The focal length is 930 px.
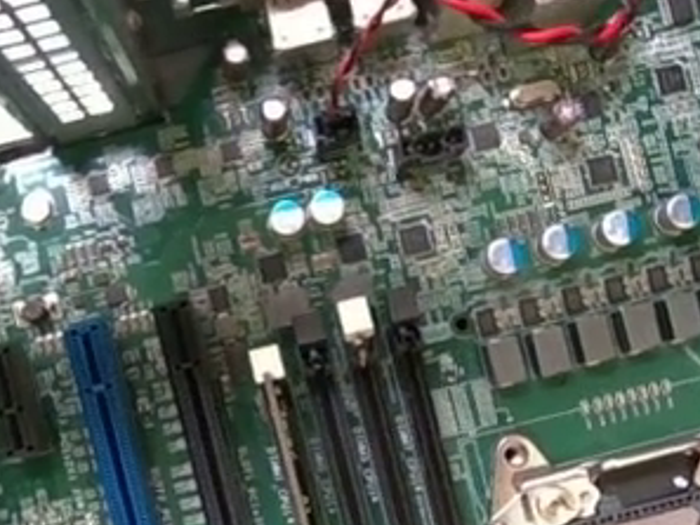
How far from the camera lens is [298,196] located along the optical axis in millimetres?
220

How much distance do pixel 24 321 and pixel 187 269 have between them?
40mm

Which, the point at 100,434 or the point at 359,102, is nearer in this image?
the point at 100,434

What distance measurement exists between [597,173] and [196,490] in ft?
0.389

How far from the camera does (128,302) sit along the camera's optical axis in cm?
21.5

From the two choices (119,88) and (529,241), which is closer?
(119,88)

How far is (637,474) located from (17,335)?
148mm

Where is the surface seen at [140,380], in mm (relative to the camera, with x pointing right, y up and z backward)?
(-49, -27, -212)

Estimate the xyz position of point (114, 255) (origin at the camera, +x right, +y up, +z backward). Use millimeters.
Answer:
(-55, 2, -216)

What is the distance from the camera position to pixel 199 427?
0.203 m

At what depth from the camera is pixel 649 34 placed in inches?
9.06

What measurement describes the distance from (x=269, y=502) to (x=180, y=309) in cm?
4.9

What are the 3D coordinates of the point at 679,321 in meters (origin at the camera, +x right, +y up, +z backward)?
(0.074, -0.014, -0.214)

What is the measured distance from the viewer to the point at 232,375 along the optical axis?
0.699 ft

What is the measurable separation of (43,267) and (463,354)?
100 mm

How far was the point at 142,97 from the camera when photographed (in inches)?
8.21

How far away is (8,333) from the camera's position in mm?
212

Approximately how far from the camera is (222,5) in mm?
201

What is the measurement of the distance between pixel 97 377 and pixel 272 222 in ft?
0.172

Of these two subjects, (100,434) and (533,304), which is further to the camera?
(533,304)

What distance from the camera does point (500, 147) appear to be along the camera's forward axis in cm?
22.4
